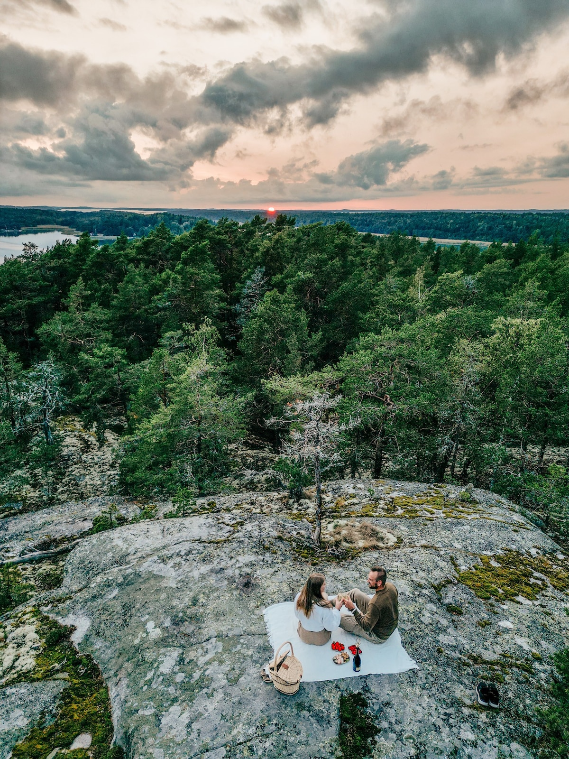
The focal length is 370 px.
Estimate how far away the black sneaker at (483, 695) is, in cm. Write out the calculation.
Edges: (481, 681), (483, 706)
Real span across the view: about 34.9 cm
Span in pixels = sqrt((483 - 481)^2 + (706 - 681)^2) = 25 px
Depth = focal length * real span / span in pixels = 370 * 34.9 / 25 = 516.5 cm
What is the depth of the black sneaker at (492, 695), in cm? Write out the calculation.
Edges: (493, 684), (491, 707)
Real span across the view: about 33.4 cm
Span in pixels = sqrt((493 - 491)^2 + (707 - 684)^2) = 23 px
Depth = focal length * real span / span in pixels = 370 * 33.4 / 23 = 537.3 cm
